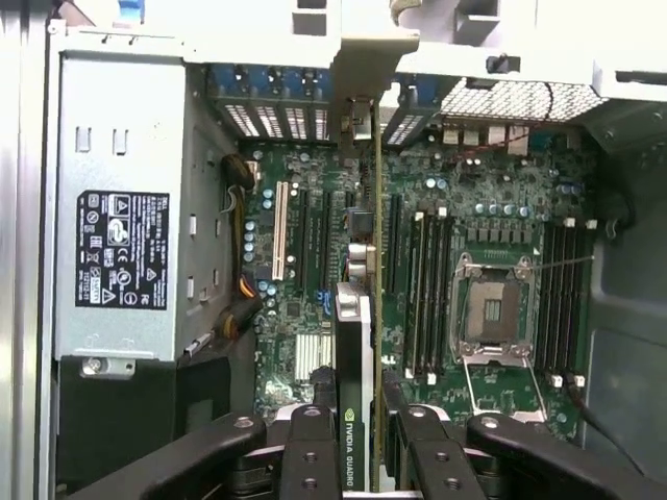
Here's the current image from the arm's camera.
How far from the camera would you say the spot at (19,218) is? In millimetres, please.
217 millimetres
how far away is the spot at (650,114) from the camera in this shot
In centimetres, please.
26.6 centimetres
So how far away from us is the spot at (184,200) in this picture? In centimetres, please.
23.3 centimetres
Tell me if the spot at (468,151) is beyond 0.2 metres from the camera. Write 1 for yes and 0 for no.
1
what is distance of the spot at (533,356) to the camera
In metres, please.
0.380 metres
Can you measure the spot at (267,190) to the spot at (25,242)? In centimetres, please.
18.7 centimetres
